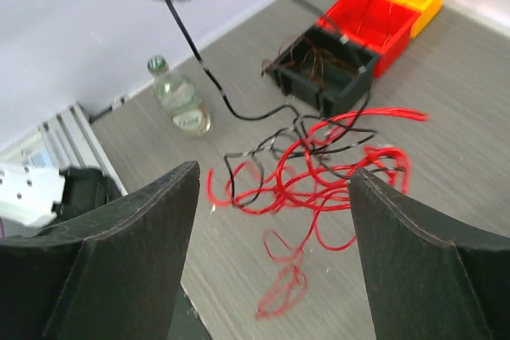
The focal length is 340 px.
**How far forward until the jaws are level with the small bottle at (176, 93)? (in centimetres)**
around 30.0 cm

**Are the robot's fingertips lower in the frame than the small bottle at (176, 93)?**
yes

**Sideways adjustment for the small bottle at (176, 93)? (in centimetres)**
left: 15.7 cm

